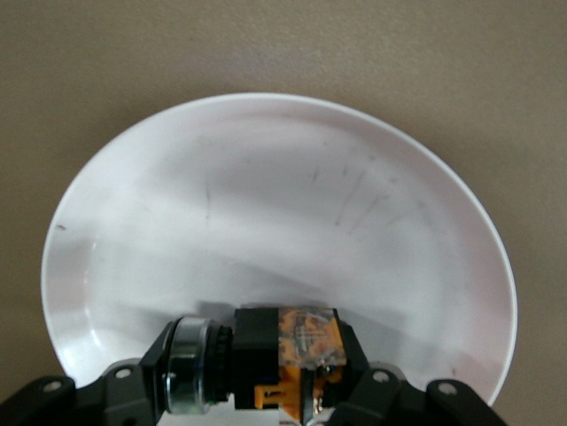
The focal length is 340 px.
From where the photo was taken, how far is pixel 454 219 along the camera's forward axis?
0.395 ft

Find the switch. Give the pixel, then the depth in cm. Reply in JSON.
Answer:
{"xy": [289, 355], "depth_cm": 12.1}

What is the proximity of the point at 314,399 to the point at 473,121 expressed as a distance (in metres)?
0.112

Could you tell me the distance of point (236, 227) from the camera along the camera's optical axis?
13.8cm

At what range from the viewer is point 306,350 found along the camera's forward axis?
0.404 ft

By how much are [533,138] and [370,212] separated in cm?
6.2

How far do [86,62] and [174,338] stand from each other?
10.8 centimetres

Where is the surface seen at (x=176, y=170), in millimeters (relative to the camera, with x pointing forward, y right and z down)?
(130, -41, -17)

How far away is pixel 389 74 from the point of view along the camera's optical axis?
11.8 centimetres

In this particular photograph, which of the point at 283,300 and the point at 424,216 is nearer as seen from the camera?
the point at 424,216

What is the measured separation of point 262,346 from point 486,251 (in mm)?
86

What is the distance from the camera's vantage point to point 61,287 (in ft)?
0.464

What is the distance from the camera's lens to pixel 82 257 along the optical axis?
0.141 meters

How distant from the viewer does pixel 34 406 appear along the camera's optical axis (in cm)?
9.6

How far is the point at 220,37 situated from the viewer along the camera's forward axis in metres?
0.120

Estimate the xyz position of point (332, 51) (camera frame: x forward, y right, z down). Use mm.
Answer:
(117, 16, -56)

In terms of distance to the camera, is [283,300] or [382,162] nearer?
[382,162]
